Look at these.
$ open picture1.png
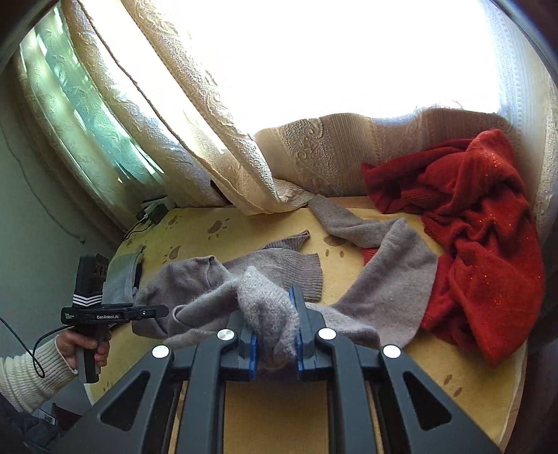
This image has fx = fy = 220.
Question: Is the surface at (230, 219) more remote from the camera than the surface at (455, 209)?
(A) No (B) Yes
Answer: B

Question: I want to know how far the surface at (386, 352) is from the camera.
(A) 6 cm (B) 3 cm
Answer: A

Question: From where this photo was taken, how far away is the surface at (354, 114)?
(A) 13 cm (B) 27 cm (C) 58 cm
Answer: B

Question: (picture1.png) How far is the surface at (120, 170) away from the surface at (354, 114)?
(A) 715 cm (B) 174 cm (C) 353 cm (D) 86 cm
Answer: D

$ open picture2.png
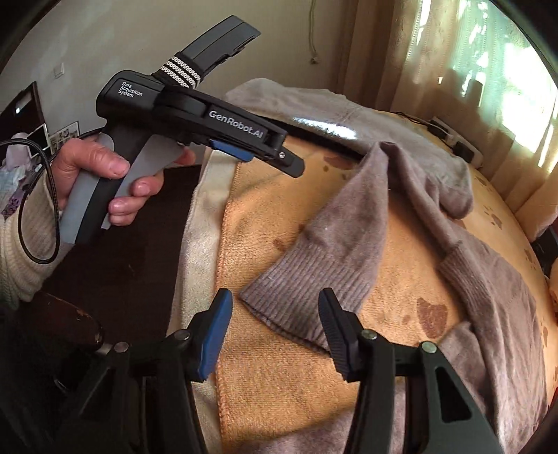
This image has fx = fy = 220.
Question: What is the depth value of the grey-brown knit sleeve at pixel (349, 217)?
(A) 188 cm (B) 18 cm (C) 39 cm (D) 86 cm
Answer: B

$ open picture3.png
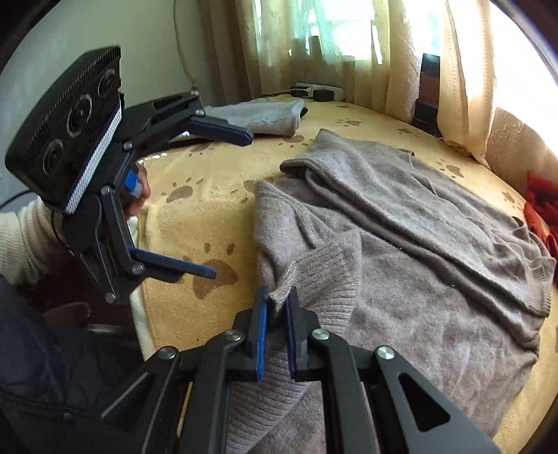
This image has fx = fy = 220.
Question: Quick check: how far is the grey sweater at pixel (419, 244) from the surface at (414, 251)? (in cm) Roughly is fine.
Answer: 1 cm

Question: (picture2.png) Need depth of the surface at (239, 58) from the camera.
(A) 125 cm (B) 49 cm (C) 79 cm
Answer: C

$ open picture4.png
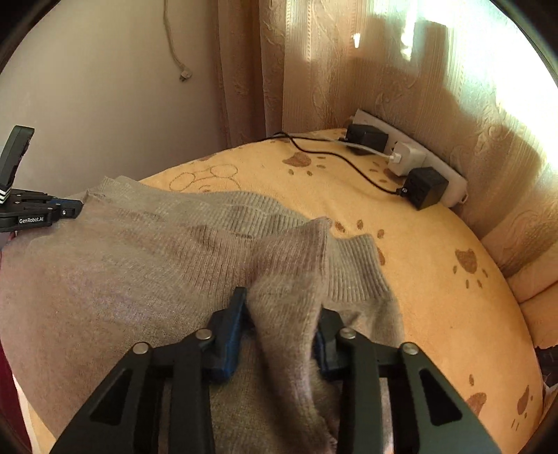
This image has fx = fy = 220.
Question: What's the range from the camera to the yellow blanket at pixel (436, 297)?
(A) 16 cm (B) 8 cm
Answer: A

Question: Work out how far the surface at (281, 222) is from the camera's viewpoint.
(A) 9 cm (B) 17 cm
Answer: B

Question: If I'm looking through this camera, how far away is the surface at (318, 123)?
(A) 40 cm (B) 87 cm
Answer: A

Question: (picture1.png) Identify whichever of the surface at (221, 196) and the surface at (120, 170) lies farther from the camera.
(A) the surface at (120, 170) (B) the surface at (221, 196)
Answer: A

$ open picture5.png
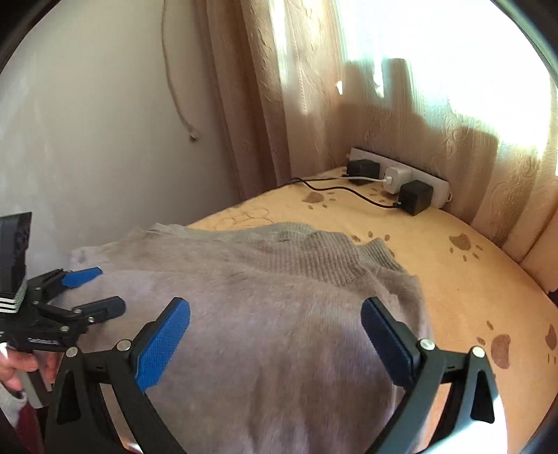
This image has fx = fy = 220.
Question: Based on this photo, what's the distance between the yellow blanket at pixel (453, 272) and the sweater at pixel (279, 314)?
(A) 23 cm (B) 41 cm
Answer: A

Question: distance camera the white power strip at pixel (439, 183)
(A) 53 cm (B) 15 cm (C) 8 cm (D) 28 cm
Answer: D

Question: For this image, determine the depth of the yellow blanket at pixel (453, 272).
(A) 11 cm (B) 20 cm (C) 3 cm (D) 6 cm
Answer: B

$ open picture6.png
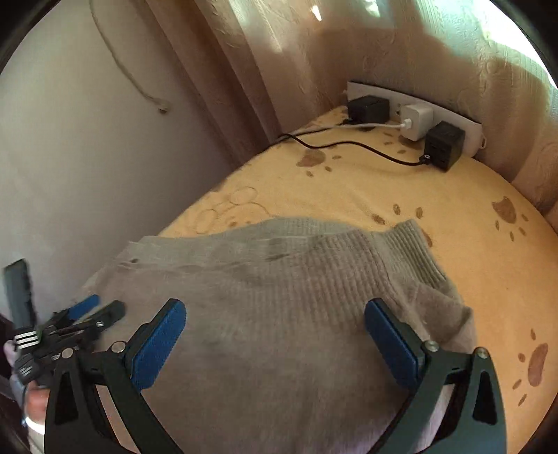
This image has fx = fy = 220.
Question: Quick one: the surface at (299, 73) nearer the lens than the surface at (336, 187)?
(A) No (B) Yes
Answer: A

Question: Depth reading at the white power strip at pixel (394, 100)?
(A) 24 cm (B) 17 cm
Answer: A

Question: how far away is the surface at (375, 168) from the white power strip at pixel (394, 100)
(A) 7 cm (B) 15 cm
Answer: B

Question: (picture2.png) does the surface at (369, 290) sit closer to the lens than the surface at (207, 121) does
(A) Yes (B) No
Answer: B

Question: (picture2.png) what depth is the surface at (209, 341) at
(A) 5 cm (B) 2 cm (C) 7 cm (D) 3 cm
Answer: C

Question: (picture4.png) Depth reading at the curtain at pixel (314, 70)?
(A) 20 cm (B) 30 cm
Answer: B

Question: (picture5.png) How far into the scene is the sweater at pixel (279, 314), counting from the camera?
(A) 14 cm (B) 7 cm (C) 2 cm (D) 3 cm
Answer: A

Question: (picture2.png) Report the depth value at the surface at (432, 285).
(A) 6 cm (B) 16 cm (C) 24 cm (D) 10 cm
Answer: B

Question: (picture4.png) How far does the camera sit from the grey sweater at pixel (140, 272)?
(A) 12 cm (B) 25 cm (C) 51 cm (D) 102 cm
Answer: A

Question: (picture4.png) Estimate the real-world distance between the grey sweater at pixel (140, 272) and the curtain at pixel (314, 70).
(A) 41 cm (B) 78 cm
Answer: A

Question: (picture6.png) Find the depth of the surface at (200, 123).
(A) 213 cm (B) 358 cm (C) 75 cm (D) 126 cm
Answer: C

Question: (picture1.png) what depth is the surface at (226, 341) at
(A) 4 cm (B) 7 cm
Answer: B

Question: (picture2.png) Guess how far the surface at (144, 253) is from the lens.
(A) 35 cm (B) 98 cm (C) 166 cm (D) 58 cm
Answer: B

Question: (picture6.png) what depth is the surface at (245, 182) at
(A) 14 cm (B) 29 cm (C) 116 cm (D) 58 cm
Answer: B

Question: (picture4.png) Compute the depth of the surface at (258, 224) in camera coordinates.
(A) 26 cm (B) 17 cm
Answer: B

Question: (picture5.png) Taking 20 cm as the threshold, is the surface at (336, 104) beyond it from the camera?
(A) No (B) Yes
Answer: B

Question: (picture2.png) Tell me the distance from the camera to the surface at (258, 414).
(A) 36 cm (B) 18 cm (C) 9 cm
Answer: C

